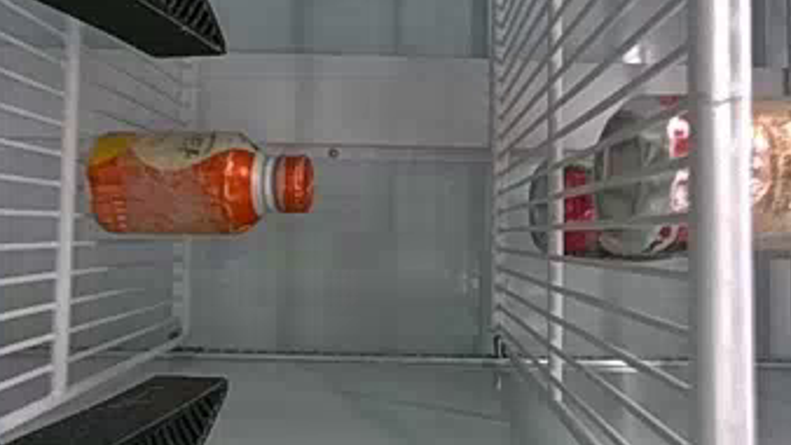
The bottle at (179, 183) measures 0.059m across.
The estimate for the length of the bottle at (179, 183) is 0.132m.
